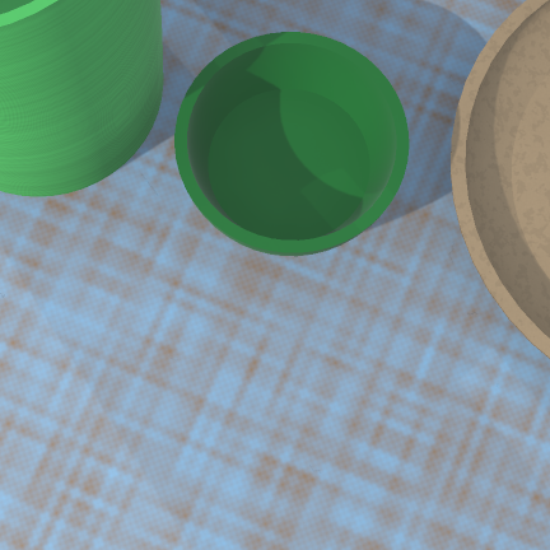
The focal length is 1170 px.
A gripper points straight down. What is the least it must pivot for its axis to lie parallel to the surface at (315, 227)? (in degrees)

90

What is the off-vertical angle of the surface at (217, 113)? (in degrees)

19

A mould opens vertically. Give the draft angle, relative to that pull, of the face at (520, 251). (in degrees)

73

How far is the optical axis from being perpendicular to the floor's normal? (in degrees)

76

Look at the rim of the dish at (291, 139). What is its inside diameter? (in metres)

0.059

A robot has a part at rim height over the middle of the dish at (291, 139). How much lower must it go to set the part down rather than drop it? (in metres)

0.021

